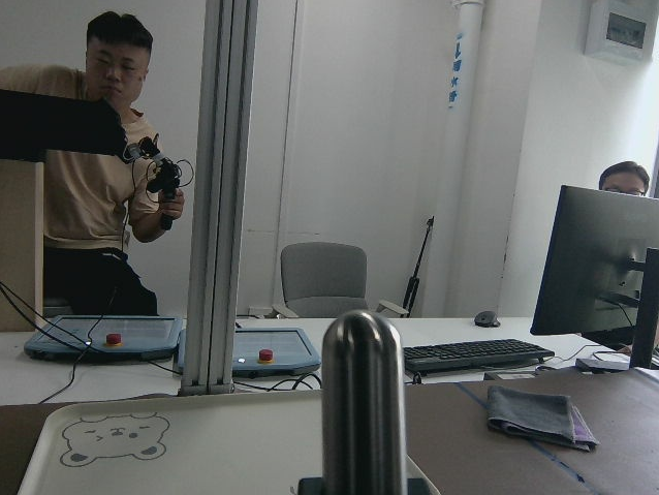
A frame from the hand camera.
(1) Between the spot at pixel (284, 140) and the spot at pixel (111, 205), which is further from where the shot was taken?
1) the spot at pixel (111, 205) 2) the spot at pixel (284, 140)
Solution: 2
(2) Would you say the spot at pixel (376, 168) or the spot at pixel (531, 82) is farther from the camera?
1) the spot at pixel (531, 82) 2) the spot at pixel (376, 168)
Solution: 2
(3) Work out how far the spot at pixel (461, 150) is from the camera's viewpoint.
1) 2.58 meters 2) 0.70 meters 3) 1.34 meters
Solution: 1
